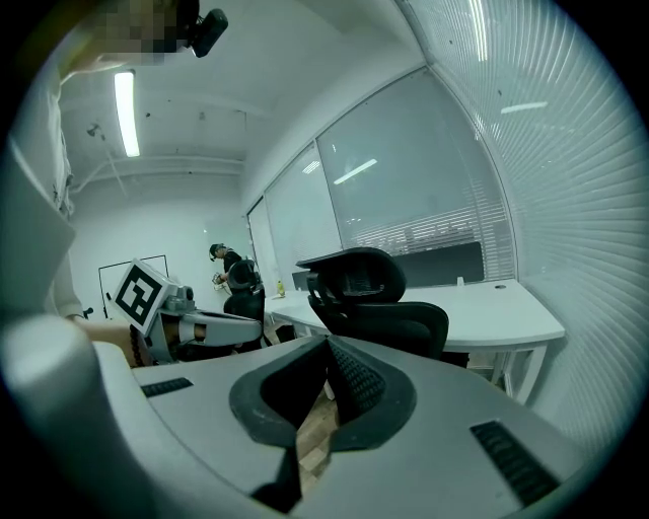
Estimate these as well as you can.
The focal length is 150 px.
Prompt: i need the depth for the chair @ column 377, row 303
Response: 33.5 cm.

Prompt: what's the real distance the chair @ column 377, row 303 to the point at column 297, row 235
Response: 163.1 cm.

Prompt: Estimate the camera's range to the point at column 369, row 172.
Response: 110.5 cm.

Prompt: Is the point at column 297, row 235 at less than 300 cm from the camera?
Response: Yes.

Prompt: camera to the point at column 306, row 128 distance pls
Response: 145.3 cm.

Prompt: How far into the scene is the point at column 308, row 203, counting from the camera?
Response: 162.5 cm.

